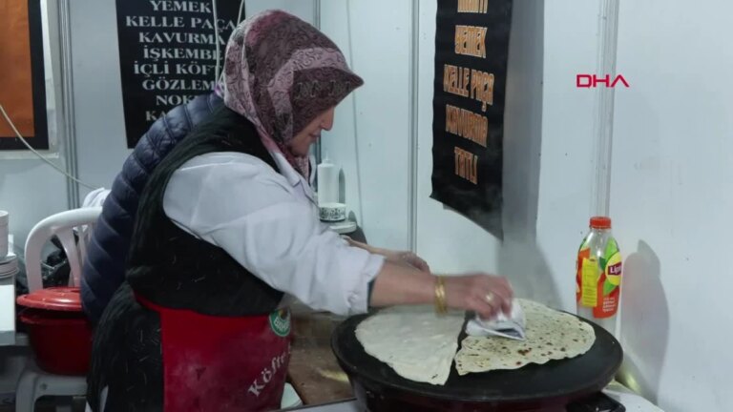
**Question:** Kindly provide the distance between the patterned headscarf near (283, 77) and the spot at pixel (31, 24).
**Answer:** They're about 2.19 metres apart.

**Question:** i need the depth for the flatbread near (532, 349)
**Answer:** 2.05 metres, roughly.

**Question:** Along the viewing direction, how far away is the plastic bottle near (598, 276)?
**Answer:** 2.18 metres or so.

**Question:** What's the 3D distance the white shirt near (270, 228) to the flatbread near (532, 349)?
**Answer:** About 0.51 metres, straight-line.

